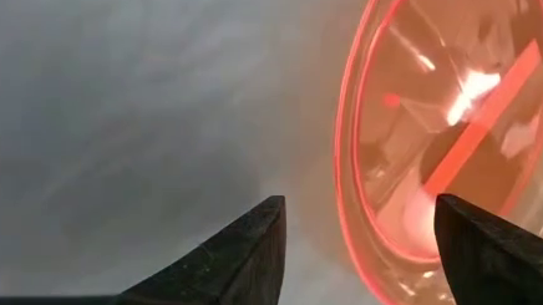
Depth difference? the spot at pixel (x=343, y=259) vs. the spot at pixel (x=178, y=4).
54 mm
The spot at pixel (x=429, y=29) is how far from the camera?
145 mm
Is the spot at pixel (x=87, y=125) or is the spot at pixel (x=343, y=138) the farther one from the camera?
the spot at pixel (x=343, y=138)
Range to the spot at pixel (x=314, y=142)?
133 mm
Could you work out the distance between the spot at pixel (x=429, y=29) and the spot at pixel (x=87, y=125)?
119 mm
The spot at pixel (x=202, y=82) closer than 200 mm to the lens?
yes
